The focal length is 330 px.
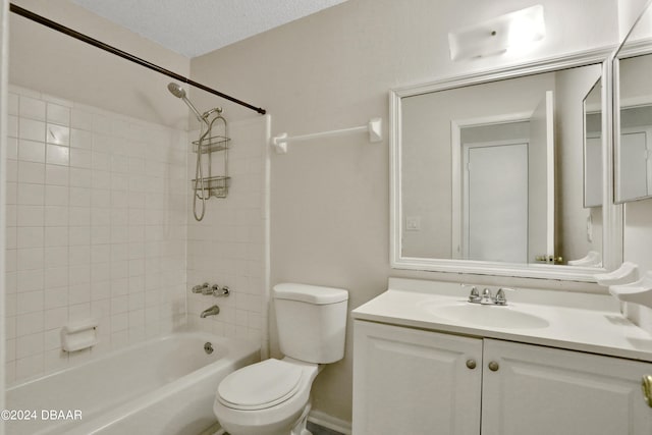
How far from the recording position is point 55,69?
1.78 m

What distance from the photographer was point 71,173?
183cm

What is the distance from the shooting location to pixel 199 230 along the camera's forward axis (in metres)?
2.42

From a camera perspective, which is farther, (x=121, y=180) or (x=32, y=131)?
(x=121, y=180)

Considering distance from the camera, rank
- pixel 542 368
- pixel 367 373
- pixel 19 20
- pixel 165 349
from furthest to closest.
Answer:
1. pixel 165 349
2. pixel 19 20
3. pixel 367 373
4. pixel 542 368

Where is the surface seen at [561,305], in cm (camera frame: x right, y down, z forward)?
(97, 36, 135)

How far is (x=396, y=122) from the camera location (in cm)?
171

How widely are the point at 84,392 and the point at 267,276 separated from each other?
1157 mm

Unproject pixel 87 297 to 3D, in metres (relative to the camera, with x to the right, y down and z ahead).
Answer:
(-1.39, 0.47, 1.90)

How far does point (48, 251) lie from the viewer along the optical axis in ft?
5.71

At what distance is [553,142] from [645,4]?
507mm

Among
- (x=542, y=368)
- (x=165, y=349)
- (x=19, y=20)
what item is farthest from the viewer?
(x=165, y=349)

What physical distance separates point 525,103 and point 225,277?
2007mm

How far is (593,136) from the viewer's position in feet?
4.39

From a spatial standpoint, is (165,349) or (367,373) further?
(165,349)

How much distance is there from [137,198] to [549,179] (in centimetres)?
234

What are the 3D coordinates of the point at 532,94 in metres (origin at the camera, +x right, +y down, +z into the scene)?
(0.92, -0.55, 1.46)

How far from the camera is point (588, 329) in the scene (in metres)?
1.08

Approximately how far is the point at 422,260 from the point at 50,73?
7.23ft

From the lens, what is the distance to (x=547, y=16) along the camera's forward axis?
1.41 m

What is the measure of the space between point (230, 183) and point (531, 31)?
1855 millimetres

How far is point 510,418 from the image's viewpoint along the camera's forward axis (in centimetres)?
104

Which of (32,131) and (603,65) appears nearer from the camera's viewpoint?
(603,65)
